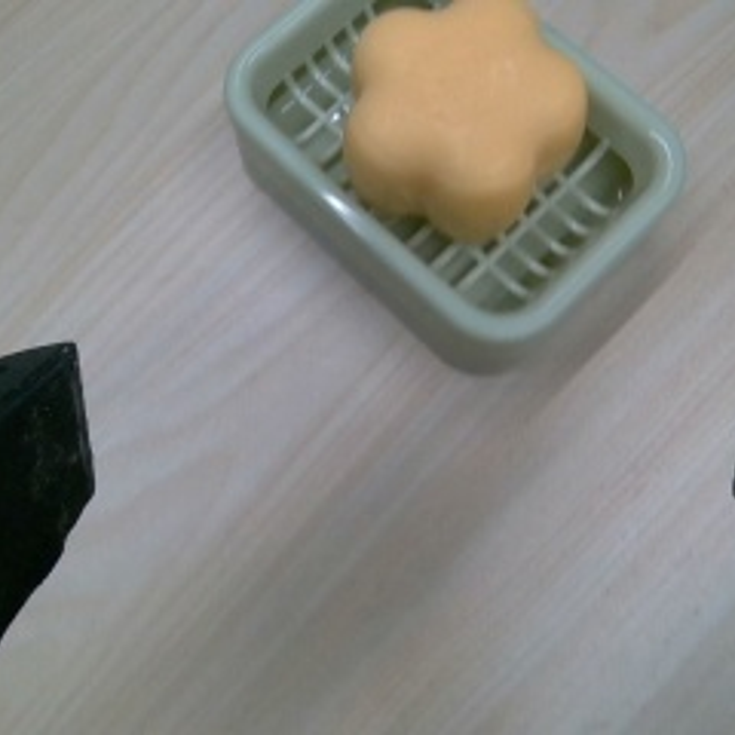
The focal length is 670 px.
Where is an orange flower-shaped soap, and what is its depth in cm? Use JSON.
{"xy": [460, 114], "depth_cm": 17.1}
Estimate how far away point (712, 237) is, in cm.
20.9
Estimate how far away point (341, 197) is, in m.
0.184
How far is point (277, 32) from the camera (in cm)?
19.9
